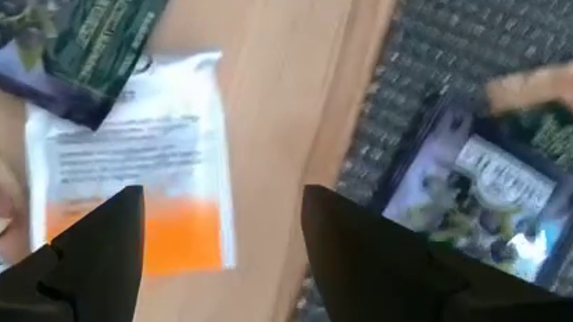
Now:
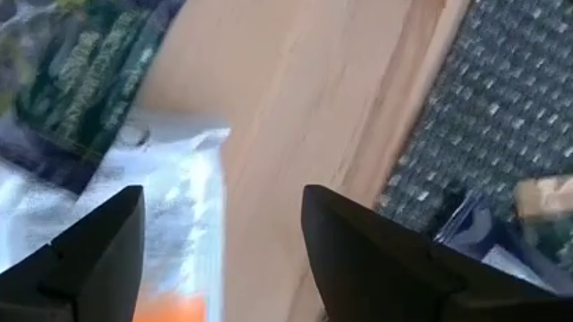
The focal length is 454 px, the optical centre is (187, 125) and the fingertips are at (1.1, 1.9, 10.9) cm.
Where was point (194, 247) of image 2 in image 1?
[202, 157]
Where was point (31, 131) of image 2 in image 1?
[56, 78]
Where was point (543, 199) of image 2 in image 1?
[513, 94]
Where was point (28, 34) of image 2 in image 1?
[53, 0]
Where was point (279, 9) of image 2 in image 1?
out of view
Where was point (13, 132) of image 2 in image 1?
[42, 79]
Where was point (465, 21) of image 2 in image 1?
out of view
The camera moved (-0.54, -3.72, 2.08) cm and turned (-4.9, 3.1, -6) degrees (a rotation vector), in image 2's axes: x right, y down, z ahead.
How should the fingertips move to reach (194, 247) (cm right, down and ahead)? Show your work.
Same point in image 1: (202, 157)
Lens distortion: small
Corrected for the turn = (202, 157) rotated by (4.9, -3.1, 6) degrees = (176, 118)
Shift in y = 118 - 247 = -129 px
Pixels from centre = 118 - 125 = -7 px
Depth = (focal length * move down - pixels from centre * move ahead) / shift = (454 * (-3.72) - (-7) * 2.08) / (-129) = (-1688.88 - (-14.56)) / (-129) = -1674.32 / (-129) = 13.0 cm
Right of the camera = (x - centre x) * depth / focal length = (194 - 187) * 13.0 / 454 = 0.2 cm
Down from the camera = (y - centre y) * depth / focal length = (247 - 125) * 13.0 / 454 = 3.5 cm
Offset = (right, down, depth) - fingertips = (0.2, 3.5, 13.0) - (1.1, 1.9, 10.9) = (-0.9, 1.6, 2.1) cm
Would closing now pinch that exact spot? no
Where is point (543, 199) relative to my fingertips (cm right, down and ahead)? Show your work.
Same point in image 1: (513, 94)
Lens distortion: small
Corrected for the turn = (513, 94) rotated by (4.9, -3.1, 6) degrees = (482, 89)
Shift in y = 89 - 199 = -110 px
Pixels from centre = 89 - 125 = -36 px
Depth = (focal length * move down - pixels from centre * move ahead) / shift = (454 * (-3.72) - (-36) * 2.08) / (-110) = (-1688.88 - (-74.88)) / (-110) = -1614 / (-110) = 14.7 cm
Right of the camera: about 11.7 cm
Down from the camera: about 2.4 cm
Offset = (right, down, depth) - fingertips = (11.7, 2.4, 14.7) - (1.1, 1.9, 10.9) = (10.6, 0.5, 3.8) cm
Would closing now pinch that exact spot? no
